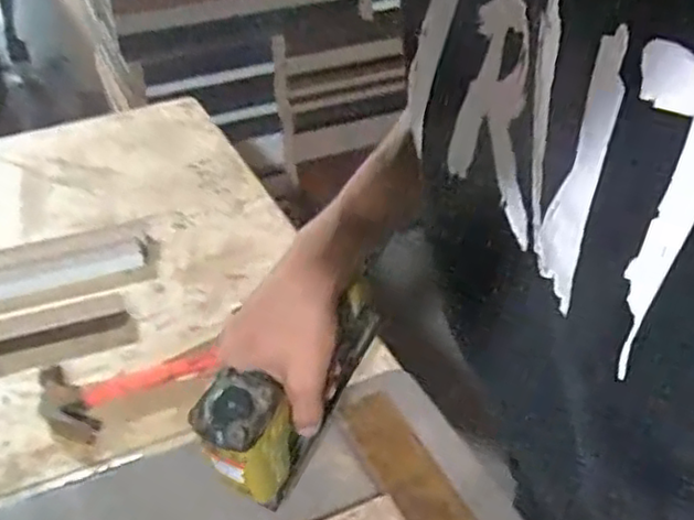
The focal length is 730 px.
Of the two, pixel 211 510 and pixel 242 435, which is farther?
pixel 211 510

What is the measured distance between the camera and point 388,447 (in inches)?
23.01

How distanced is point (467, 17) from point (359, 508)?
14.06 inches

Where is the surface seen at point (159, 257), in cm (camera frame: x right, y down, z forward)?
(-22.2, -0.3, 86.4)

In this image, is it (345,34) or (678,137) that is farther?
(345,34)

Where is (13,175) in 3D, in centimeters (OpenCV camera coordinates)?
(-52.5, -13.2, 115.7)

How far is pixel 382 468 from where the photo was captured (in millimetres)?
564

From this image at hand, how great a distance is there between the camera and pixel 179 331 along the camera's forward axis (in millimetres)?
756

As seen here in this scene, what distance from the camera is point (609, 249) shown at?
0.268m

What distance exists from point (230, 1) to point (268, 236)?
41.93 inches

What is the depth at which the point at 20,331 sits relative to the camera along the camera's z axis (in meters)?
0.742

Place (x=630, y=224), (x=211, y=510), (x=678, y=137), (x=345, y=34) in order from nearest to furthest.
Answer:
(x=678, y=137), (x=630, y=224), (x=211, y=510), (x=345, y=34)

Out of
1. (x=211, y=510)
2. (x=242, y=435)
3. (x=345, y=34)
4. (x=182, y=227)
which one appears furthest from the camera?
(x=345, y=34)

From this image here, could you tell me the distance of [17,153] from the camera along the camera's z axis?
1182 millimetres

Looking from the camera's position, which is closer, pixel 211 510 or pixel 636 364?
pixel 636 364

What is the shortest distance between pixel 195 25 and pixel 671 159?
1647mm

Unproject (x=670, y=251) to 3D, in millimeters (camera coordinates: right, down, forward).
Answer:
(108, -3, 249)

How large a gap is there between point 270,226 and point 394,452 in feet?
1.369

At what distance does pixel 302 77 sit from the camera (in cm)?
183.3

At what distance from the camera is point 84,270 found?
32.54 inches

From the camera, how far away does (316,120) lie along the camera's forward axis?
1835 mm

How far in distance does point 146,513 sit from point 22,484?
5.26 inches

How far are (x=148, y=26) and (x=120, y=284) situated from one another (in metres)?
1.000
